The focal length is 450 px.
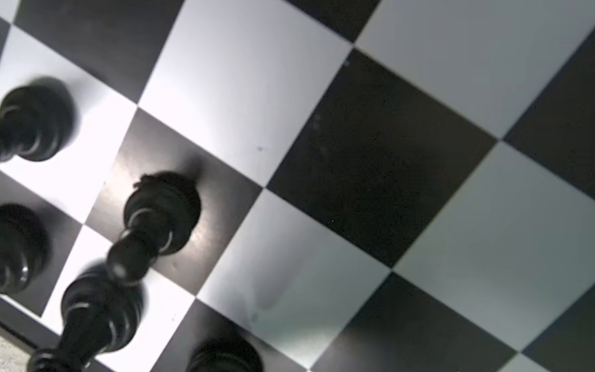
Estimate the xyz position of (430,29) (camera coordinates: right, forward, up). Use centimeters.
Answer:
(2.3, 8.7, 2.6)

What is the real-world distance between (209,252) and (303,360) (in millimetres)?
33

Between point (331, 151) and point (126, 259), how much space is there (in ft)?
0.15

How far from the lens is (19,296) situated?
4.28 inches

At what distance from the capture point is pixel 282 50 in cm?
8.9

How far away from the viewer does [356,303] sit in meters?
0.11

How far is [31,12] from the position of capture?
0.09 metres

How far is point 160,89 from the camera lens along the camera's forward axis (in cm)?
9.1

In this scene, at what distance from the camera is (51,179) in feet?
0.32

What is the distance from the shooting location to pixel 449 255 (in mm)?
102

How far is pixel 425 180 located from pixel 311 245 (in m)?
0.03

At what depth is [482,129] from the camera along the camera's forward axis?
9.3 centimetres

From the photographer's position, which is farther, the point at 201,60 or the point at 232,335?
the point at 232,335

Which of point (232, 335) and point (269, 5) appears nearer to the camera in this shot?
point (269, 5)

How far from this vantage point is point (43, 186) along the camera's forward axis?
9.9 centimetres

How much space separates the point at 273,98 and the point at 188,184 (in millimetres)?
25

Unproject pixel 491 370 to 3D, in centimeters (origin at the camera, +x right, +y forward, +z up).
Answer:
(4.1, 11.1, -3.8)

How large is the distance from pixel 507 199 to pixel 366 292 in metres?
0.03

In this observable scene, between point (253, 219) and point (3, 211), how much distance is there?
0.202ft

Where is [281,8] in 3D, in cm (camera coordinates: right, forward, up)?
(-0.3, 8.6, 3.1)
